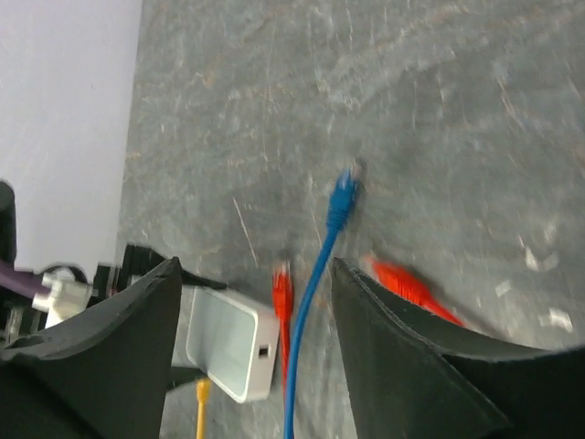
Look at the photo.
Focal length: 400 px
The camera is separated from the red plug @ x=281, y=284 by 0.285 metres.
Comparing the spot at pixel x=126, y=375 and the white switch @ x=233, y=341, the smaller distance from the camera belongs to the spot at pixel x=126, y=375.
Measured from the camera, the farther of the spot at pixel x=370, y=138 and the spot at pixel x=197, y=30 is the spot at pixel x=197, y=30.
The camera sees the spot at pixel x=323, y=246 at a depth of 0.252 metres.
